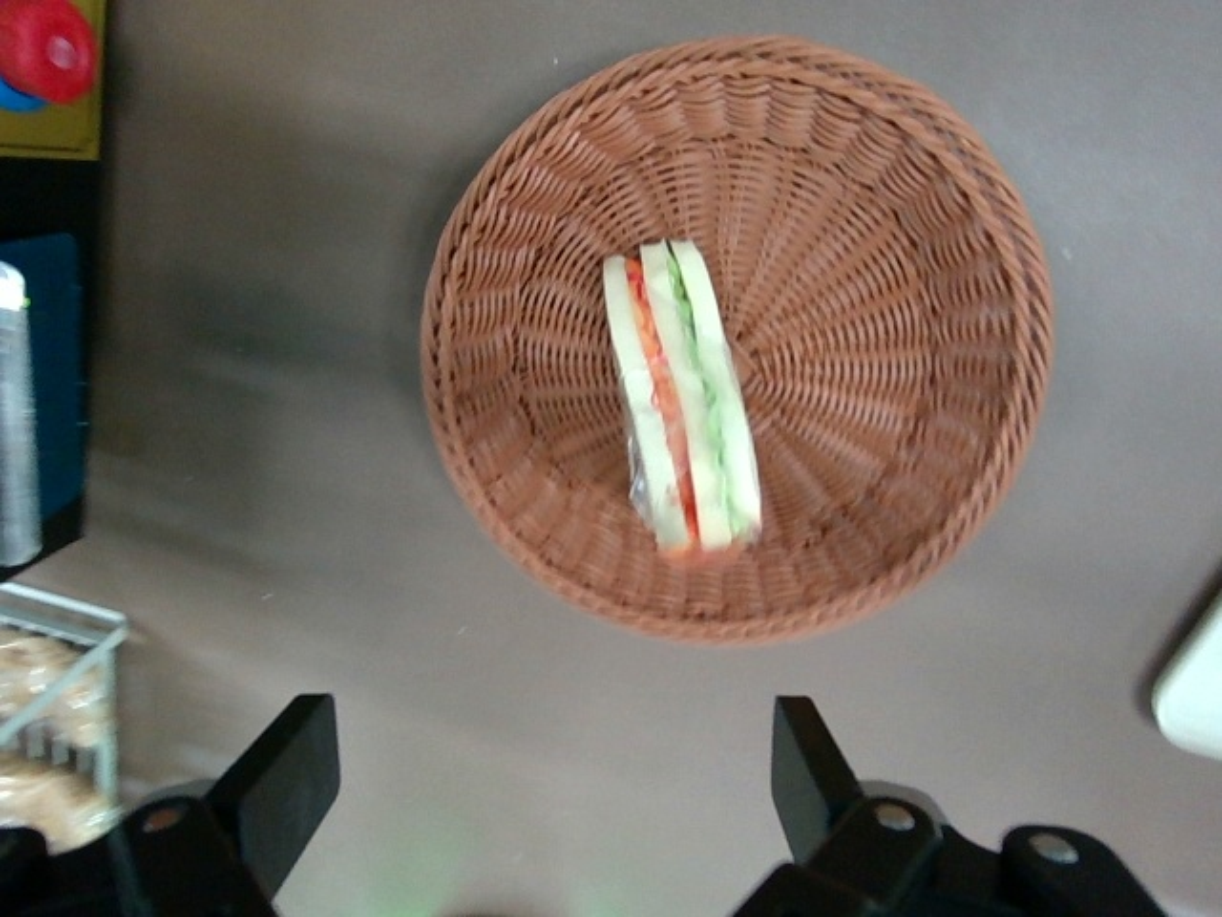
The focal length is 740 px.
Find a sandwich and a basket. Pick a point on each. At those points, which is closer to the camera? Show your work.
Sandwich: at (680, 398), depth ≈ 32.4 cm
Basket: at (953, 478), depth ≈ 37.1 cm
Compare the depths: 32.4 < 37.1
Answer: sandwich
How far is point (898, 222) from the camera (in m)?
0.358
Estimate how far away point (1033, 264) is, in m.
0.319
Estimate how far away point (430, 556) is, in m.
0.476
